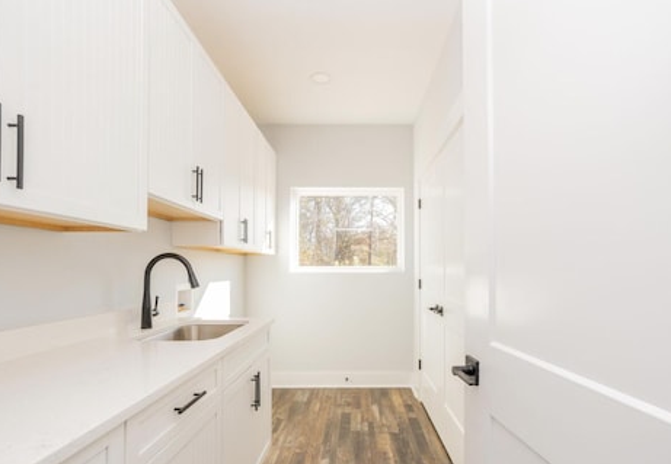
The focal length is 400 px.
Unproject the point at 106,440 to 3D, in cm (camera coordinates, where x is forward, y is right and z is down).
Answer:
(79, -47, 43)

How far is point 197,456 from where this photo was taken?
4.12 feet

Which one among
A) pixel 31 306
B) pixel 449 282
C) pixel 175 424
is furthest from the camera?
pixel 449 282

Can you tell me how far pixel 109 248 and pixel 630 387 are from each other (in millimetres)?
1879

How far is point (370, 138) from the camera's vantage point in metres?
4.09

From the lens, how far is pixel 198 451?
127 centimetres

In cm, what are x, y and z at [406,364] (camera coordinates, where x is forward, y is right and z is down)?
(385, 71, 133)

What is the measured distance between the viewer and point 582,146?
665mm

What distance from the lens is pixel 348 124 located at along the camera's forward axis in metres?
4.09

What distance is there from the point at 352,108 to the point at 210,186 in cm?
200

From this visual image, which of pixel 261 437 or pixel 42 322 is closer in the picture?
pixel 42 322

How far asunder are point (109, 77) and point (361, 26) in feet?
5.54

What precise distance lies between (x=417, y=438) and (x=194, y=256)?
1.98 meters

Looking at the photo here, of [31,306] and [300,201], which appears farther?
[300,201]

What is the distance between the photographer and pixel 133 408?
86 centimetres

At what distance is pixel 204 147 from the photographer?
2012 millimetres

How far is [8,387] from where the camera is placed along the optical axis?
955mm

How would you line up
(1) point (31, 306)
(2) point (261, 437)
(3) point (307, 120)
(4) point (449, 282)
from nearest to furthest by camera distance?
(1) point (31, 306) < (2) point (261, 437) < (4) point (449, 282) < (3) point (307, 120)

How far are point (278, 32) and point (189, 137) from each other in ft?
3.77

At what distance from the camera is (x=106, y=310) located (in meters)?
1.72

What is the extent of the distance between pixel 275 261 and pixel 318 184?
88cm

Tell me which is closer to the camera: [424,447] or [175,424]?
[175,424]

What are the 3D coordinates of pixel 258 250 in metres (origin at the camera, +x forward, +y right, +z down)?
(3.13, -0.60, 0.16)
